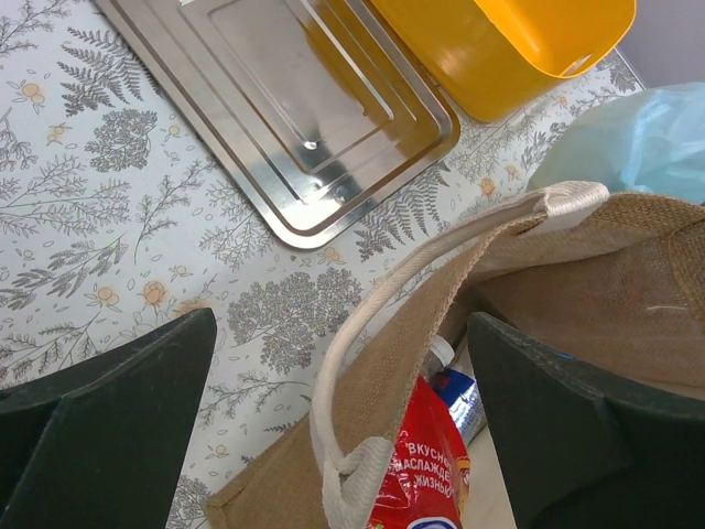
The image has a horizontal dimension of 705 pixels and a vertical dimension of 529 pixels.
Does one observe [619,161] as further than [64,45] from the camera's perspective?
No

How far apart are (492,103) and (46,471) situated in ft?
1.65

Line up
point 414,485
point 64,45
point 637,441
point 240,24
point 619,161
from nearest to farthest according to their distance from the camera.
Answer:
point 637,441 → point 619,161 → point 414,485 → point 64,45 → point 240,24

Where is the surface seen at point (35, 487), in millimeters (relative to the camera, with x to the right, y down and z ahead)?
(-47, 33, 65)

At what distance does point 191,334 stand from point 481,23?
41.1 cm

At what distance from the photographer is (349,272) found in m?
0.43

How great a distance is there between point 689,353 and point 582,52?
407 mm

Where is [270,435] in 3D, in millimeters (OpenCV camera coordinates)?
(-65, 147, 379)

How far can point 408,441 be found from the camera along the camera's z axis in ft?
0.96

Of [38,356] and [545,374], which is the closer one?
[545,374]

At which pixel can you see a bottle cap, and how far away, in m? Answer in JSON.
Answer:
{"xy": [442, 353], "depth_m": 0.394}

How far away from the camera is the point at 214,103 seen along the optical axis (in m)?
0.42

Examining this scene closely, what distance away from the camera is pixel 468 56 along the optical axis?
0.44 meters

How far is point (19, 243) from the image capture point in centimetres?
35.0

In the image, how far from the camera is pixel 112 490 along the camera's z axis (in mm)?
85

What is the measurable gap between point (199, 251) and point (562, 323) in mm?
316

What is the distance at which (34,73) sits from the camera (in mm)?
380

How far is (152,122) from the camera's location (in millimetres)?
402
